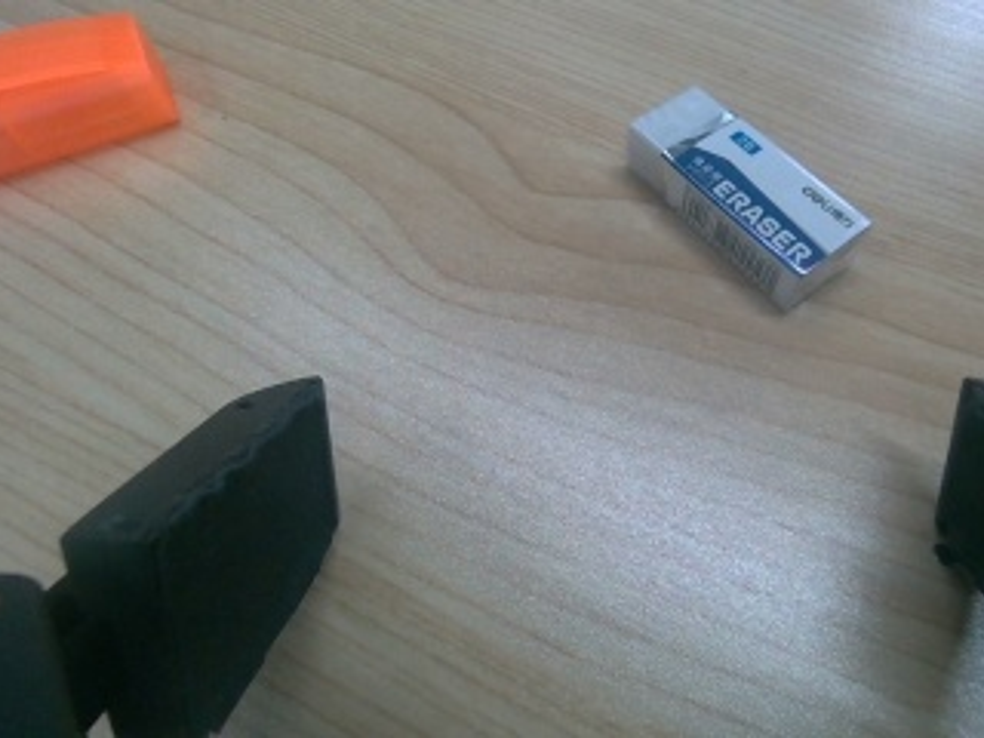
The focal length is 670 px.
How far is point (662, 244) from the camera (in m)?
0.122
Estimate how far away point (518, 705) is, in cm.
8.8
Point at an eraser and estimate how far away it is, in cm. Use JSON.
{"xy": [761, 207], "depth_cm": 11.2}
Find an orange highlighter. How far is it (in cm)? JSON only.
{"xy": [50, 90], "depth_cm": 12.3}
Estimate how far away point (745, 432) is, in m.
0.105
